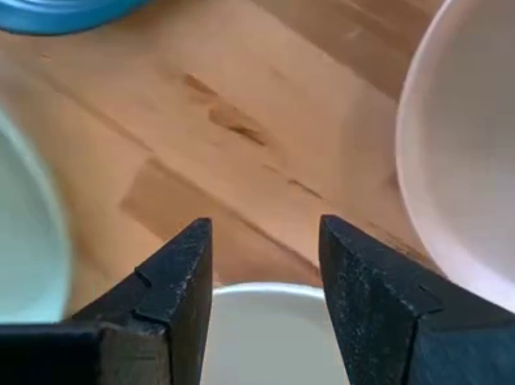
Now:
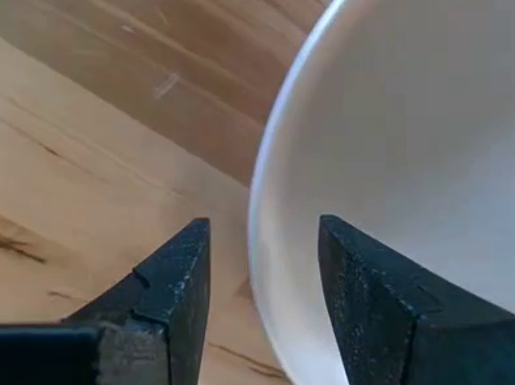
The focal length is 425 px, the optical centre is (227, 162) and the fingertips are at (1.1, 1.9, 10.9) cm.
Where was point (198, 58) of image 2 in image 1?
[374, 16]
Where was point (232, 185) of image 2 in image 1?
[388, 103]
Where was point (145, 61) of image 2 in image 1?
[340, 18]
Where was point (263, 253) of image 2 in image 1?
[405, 158]
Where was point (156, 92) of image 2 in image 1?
[344, 37]
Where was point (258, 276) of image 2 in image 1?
[402, 174]
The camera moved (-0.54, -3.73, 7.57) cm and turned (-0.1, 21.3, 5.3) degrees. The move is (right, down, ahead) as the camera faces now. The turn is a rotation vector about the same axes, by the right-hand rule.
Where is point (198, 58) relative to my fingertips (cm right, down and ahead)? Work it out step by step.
Same point in image 1: (374, 16)
Lens distortion: small
Corrected for the turn = (374, 16) rotated by (0.1, -21.3, -5.3) degrees = (198, 17)
Shift in y = 17 − 58 = -41 px
Pixels from centre = 17 − 162 = -145 px
Depth = (focal length × move down − pixels from centre × move ahead) ÷ shift = (425 × (-3.73) − (-145) × 7.57) ÷ (-41) = (-1585.25 − (-1097.65)) ÷ (-41) = -487.6 ÷ (-41) = 11.9 cm
Right of the camera = (x − centre x) × depth ÷ focal length = (198 − 227) × 11.9 ÷ 425 = -0.8 cm
Down from the camera = (y − centre y) × depth ÷ focal length = (58 − 162) × 11.9 ÷ 425 = -2.9 cm
From the fingertips = (right, down, depth) − fingertips = (-0.8, -2.9, 11.9) − (1.1, 1.9, 10.9) = (-1.9, -4.8, 1.0) cm
Would closing now pinch that exact spot? no
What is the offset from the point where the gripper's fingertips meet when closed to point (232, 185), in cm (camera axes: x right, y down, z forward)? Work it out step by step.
Same point in image 1: (388, 103)
Lens distortion: small
Corrected for the turn = (388, 103) rotated by (0.1, -21.3, -5.3) degrees = (217, 99)
Shift in y = 99 − 185 = -86 px
Pixels from centre = 99 − 162 = -63 px
Depth = (focal length × move down − pixels from centre × move ahead) ÷ shift = (425 × (-3.73) − (-63) × 7.57) ÷ (-86) = (-1585.25 − (-476.91)) ÷ (-86) = -1108.34 ÷ (-86) = 12.9 cm
Right of the camera = (x − centre x) × depth ÷ focal length = (232 − 227) × 12.9 ÷ 425 = 0.2 cm
Down from the camera = (y − centre y) × depth ÷ focal length = (185 − 162) × 12.9 ÷ 425 = 0.7 cm
From the fingertips = (right, down, depth) − fingertips = (0.2, 0.7, 12.9) − (1.1, 1.9, 10.9) = (-0.9, -1.2, 2.0) cm
Would closing now pinch that exact spot? no
